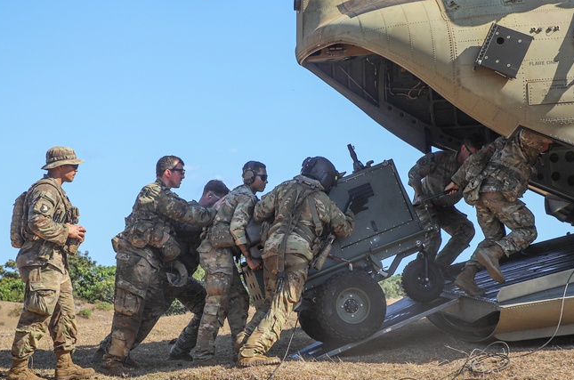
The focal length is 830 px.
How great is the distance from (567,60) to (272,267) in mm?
3512

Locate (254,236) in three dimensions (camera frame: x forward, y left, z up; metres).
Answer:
(8.67, 0.34, -0.48)

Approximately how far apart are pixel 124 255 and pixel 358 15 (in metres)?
3.56

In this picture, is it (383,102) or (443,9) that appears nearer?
(443,9)

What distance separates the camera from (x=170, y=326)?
43.6 ft

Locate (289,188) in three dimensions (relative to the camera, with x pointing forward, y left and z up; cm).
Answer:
(832, -3, 2)

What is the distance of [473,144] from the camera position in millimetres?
9416

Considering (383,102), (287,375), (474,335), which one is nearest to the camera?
(287,375)

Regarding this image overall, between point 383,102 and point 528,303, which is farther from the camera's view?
point 383,102

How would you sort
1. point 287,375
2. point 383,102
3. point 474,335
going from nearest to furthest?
1. point 287,375
2. point 474,335
3. point 383,102

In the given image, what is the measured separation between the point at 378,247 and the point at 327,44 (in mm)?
2167

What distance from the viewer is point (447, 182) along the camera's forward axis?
9614 mm

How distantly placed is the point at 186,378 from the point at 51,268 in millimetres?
1775

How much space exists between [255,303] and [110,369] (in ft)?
5.31

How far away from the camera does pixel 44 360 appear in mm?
9719

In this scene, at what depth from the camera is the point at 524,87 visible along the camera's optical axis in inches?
310

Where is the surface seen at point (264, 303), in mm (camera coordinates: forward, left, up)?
(8603, 223, -1156)

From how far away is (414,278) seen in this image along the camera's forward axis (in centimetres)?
919

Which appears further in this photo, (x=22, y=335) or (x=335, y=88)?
(x=335, y=88)

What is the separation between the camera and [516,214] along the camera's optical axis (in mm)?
8071

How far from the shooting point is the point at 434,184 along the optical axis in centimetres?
963

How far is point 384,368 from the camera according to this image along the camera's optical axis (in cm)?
739

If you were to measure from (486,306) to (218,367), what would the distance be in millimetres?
2592
